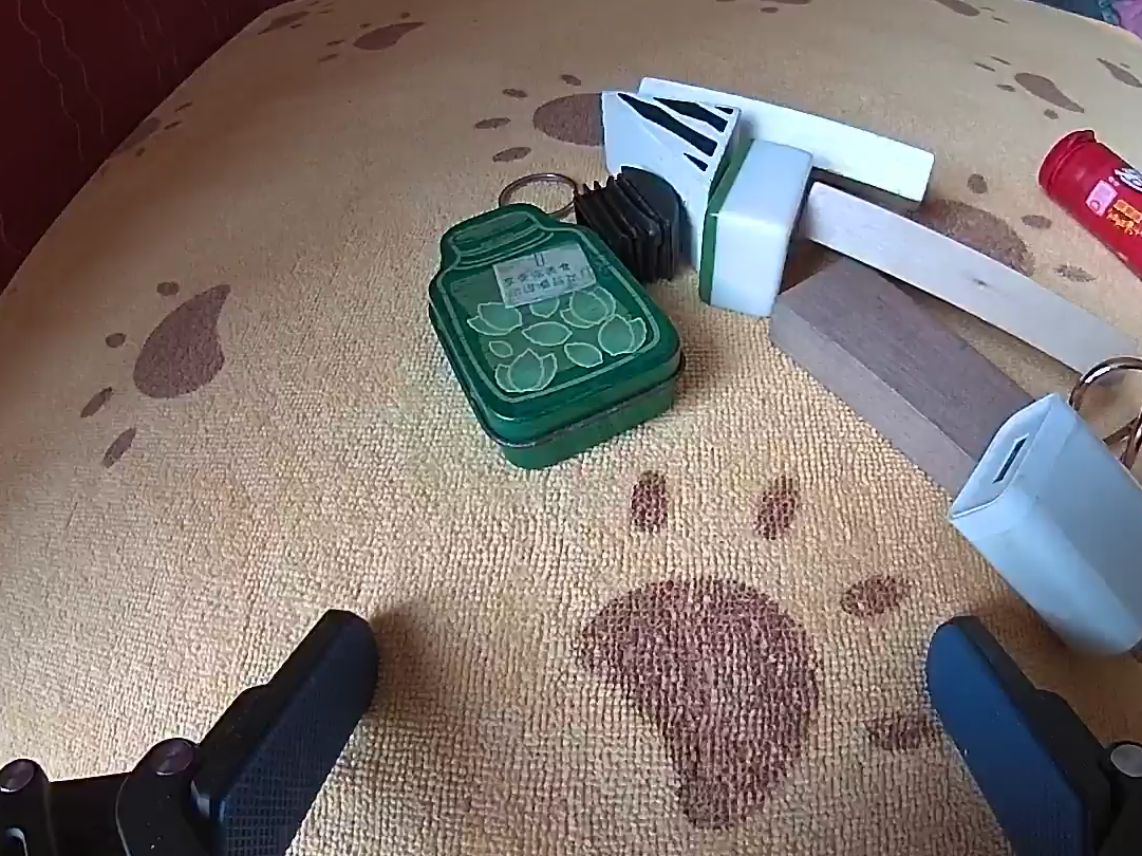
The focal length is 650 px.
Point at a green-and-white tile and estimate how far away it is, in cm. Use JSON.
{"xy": [750, 225], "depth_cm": 13.5}
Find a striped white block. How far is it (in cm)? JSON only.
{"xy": [666, 130], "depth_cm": 15.4}
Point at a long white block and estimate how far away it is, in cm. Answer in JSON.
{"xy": [845, 146], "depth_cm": 16.2}
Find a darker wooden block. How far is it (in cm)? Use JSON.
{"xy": [903, 363], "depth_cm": 13.0}
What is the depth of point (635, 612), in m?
0.113
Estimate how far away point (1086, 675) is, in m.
0.102
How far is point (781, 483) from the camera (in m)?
0.128
